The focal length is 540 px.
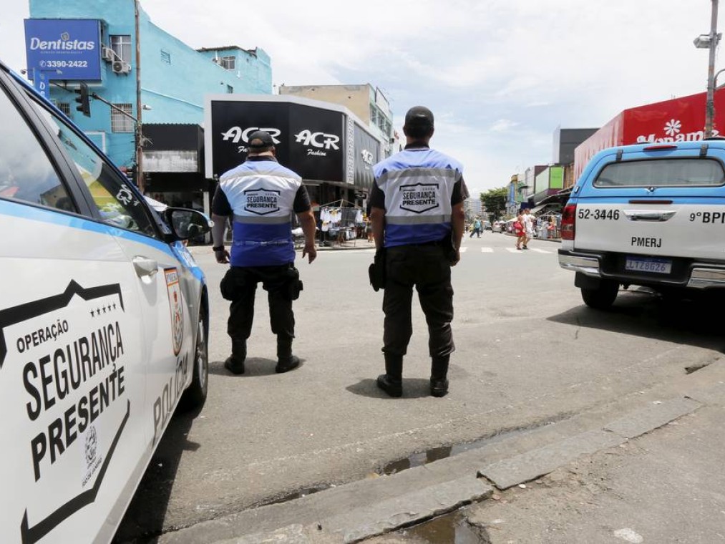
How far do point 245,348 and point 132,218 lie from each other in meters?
1.91

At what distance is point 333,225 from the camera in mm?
22229

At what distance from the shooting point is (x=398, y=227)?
145 inches

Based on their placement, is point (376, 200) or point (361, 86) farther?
point (361, 86)

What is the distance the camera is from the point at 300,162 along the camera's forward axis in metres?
24.1

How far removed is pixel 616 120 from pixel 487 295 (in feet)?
63.3

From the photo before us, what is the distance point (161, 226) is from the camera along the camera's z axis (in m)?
2.96

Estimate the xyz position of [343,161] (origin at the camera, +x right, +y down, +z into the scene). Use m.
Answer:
(-0.91, -5.22, 25.59)

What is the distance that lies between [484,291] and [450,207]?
5.13m

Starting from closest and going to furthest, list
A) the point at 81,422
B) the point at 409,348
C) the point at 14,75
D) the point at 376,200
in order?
1. the point at 81,422
2. the point at 14,75
3. the point at 376,200
4. the point at 409,348

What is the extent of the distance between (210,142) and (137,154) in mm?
3432

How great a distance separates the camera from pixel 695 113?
66.6 ft

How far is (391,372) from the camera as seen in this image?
3786 millimetres

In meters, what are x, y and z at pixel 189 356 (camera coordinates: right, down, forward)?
(-0.92, 0.45, 2.90)

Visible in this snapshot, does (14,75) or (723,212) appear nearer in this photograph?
(14,75)

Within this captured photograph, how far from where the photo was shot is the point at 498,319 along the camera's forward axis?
21.0 ft

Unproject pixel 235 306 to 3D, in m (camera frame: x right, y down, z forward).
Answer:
(-0.97, 0.26, 4.13)

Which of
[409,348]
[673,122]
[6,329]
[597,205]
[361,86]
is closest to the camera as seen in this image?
[6,329]

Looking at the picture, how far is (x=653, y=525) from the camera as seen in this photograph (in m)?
2.25

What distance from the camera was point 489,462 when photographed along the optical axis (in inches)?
111

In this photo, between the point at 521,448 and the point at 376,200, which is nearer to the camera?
the point at 521,448

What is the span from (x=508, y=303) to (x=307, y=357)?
3708 millimetres

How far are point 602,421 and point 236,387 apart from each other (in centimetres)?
249
